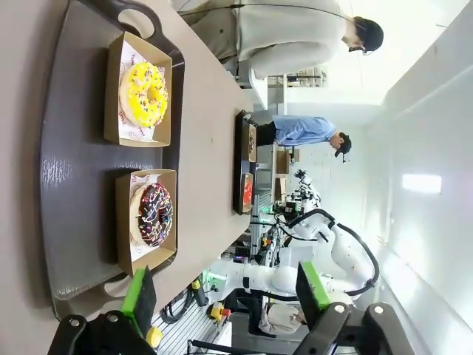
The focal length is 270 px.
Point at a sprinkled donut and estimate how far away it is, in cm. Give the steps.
Location: (154, 214)
Edges: (151, 184), (151, 245)
Apparent size = 245 - 184 = 61 px
Actual size ≈ 9.0 cm
Distance = focal length × actual size / apparent size = 270 × 9.0 / 61 = 39.8 cm
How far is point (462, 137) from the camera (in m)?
1.88
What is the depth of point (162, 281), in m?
0.48
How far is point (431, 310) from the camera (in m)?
2.08
